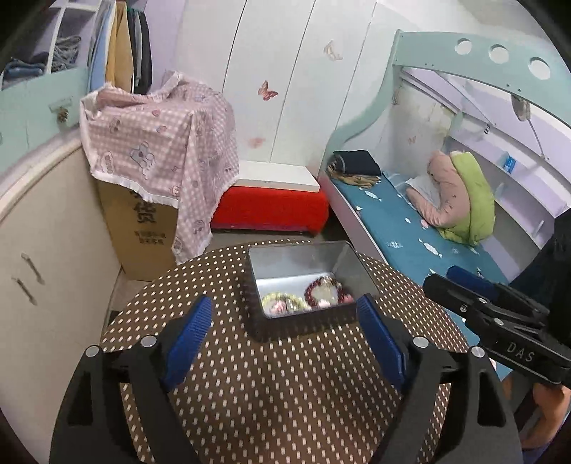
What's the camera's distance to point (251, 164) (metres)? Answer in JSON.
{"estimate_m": 1.408}

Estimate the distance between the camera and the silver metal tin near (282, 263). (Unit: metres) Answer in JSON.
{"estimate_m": 0.293}

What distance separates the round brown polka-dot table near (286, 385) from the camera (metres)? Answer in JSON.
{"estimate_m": 0.201}

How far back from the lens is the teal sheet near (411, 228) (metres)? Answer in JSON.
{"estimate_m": 1.145}

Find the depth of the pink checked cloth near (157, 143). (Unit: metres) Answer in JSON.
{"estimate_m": 0.560}

